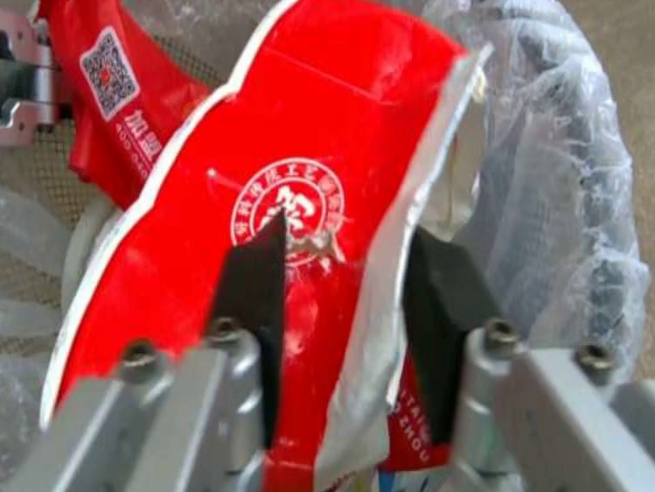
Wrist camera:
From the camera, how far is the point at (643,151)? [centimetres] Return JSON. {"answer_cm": 65.0}
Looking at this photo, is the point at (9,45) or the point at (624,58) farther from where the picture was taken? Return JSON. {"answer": "point at (624,58)"}
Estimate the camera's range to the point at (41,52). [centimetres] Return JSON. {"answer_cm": 17.2}
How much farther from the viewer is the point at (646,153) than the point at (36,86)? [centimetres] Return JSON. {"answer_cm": 47.3}
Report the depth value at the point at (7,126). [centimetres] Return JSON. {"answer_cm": 16.5}
